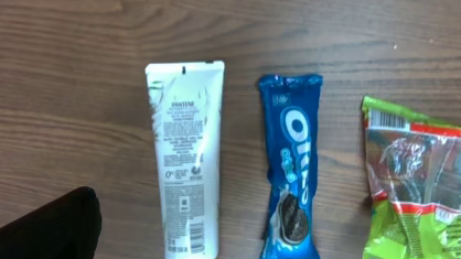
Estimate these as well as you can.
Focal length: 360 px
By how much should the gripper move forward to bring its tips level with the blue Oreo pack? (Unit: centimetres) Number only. 23.0
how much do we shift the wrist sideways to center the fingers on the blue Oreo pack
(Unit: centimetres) 0.5 right
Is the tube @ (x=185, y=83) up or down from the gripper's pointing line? down
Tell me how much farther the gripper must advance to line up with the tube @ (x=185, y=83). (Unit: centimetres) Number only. 24.3
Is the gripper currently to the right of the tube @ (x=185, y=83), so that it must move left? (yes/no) Yes.
